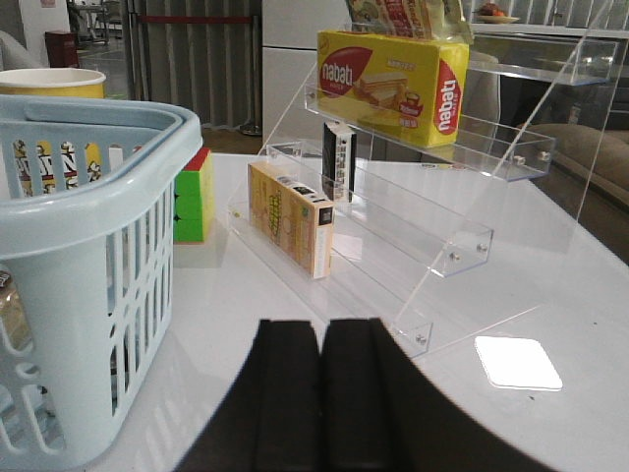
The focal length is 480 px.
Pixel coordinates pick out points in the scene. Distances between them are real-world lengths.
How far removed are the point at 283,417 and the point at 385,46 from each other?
45.0cm

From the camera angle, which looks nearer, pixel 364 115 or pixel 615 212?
pixel 364 115

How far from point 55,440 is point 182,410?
89mm

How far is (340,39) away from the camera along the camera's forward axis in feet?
1.75

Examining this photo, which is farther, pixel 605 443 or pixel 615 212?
pixel 615 212

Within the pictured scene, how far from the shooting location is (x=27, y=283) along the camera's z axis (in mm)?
216

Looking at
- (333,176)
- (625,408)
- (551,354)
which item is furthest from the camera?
(333,176)

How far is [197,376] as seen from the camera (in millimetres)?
377

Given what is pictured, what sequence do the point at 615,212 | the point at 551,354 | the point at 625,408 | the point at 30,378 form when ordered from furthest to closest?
the point at 615,212 > the point at 551,354 > the point at 625,408 > the point at 30,378

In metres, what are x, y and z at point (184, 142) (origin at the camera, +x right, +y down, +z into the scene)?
(-0.082, -0.053, 0.312)

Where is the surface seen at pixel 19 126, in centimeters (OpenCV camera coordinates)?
(-23.1, -7.8, 38.6)

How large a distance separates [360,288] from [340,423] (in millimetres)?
424

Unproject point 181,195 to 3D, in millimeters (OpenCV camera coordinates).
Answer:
(-146, -33, 543)

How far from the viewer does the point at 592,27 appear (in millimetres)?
369

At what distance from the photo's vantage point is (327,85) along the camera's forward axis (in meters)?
0.57

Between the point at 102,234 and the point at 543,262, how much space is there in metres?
0.51

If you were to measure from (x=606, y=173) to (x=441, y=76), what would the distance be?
3.306ft

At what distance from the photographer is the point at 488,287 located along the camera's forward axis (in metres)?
0.52

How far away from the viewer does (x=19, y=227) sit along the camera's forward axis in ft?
0.63

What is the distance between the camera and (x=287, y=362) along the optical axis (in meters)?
0.10

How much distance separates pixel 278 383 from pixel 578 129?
0.40 m

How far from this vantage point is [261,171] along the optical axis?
563 mm
